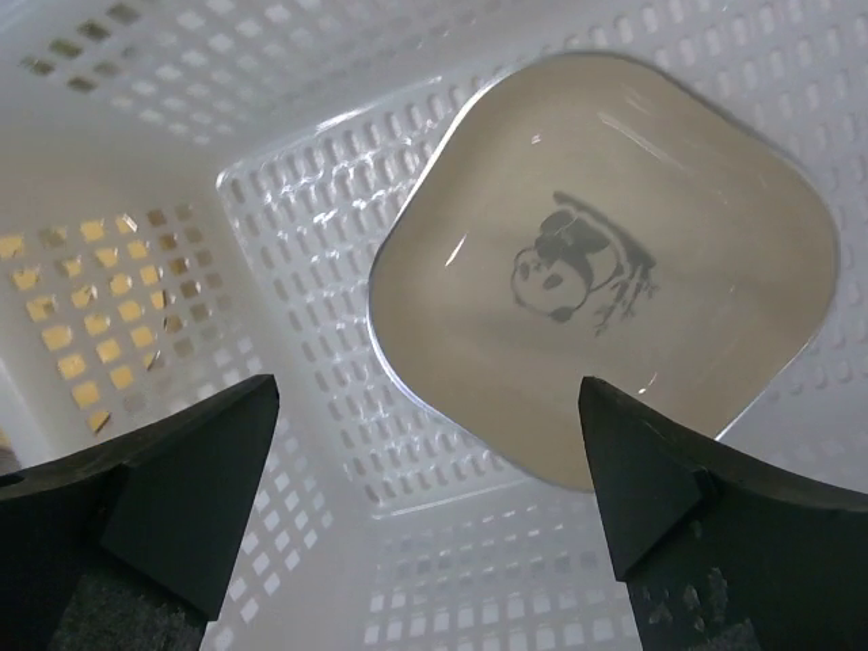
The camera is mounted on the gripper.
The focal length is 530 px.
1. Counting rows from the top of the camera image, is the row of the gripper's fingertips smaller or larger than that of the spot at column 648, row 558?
Smaller.
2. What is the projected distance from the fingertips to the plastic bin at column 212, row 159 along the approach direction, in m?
0.114 m.
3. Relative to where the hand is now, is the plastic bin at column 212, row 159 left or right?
Left.
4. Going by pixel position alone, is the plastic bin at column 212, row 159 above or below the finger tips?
Above.
